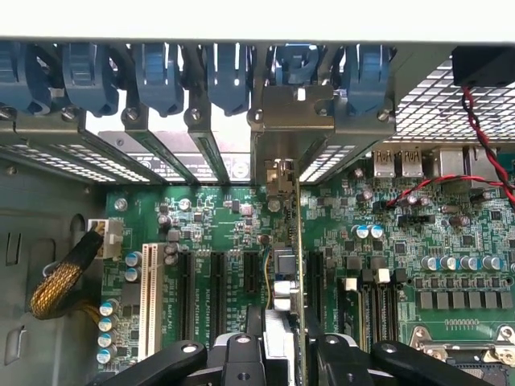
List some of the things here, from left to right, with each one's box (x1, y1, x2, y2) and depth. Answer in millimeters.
1. blue plastic clip: [0, 42, 52, 115], 87 mm
2. blue plastic clip: [63, 43, 119, 117], 87 mm
3. cylindrical capacitor: [97, 345, 117, 364], 185 mm
4. cylindrical capacitor: [97, 330, 117, 348], 187 mm
5. cylindrical capacitor: [98, 314, 118, 332], 188 mm
6. cylindrical capacitor: [99, 299, 119, 317], 189 mm
7. cylindrical capacitor: [124, 267, 142, 282], 193 mm
8. cylindrical capacitor: [125, 251, 142, 267], 194 mm
9. blue plastic clip: [133, 43, 184, 117], 88 mm
10. blue plastic clip: [206, 43, 249, 117], 90 mm
11. black expansion slot: [209, 252, 227, 347], 200 mm
12. blue plastic clip: [275, 43, 319, 85], 95 mm
13. blue plastic clip: [342, 44, 389, 116], 89 mm
14. cylindrical capacitor: [351, 225, 369, 239], 200 mm
15. cylindrical capacitor: [368, 224, 384, 239], 199 mm
16. cylindrical capacitor: [421, 256, 437, 271], 198 mm
17. cylindrical capacitor: [440, 256, 457, 271], 198 mm
18. cylindrical capacitor: [449, 216, 471, 227], 202 mm
19. cylindrical capacitor: [460, 257, 478, 271], 198 mm
20. cylindrical capacitor: [482, 256, 501, 271], 201 mm

